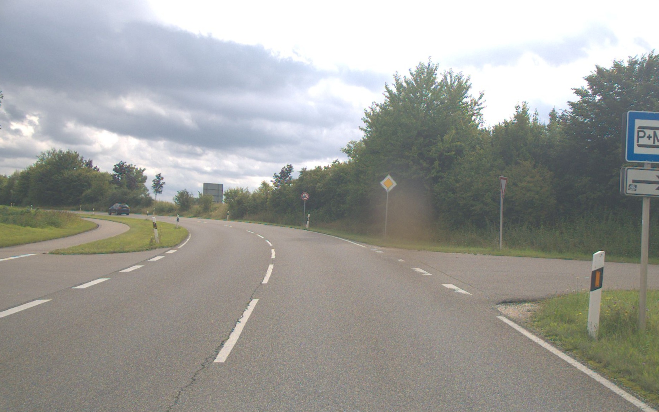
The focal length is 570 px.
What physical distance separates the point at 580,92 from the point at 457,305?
71.9ft

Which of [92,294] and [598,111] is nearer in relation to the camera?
[92,294]

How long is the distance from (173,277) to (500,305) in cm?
702

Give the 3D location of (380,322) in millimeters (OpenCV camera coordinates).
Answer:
(676, 1460, 7538)

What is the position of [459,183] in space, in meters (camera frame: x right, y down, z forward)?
(6.34, -1.04, 27.88)

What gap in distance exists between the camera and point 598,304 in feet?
28.3

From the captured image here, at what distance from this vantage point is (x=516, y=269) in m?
14.9

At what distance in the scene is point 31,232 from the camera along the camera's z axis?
96.6 ft

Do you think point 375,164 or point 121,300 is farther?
point 375,164

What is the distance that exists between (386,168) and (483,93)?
275 inches

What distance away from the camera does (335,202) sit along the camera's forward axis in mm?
46494

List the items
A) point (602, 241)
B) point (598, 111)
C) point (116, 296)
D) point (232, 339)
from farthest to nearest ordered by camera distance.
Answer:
1. point (598, 111)
2. point (602, 241)
3. point (116, 296)
4. point (232, 339)

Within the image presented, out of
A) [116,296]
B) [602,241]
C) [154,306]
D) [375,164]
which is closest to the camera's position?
[154,306]

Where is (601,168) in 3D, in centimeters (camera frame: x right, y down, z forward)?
(1298, -170, 2715)

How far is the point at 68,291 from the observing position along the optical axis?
1059cm

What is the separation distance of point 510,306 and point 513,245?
15.6 meters

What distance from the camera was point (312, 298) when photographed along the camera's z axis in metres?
9.67

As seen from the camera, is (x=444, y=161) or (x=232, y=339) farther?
(x=444, y=161)

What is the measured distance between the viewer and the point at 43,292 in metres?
10.6

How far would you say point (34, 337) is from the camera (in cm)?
675

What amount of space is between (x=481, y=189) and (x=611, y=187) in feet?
19.0

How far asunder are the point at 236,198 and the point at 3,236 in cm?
4876

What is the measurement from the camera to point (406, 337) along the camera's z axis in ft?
22.1
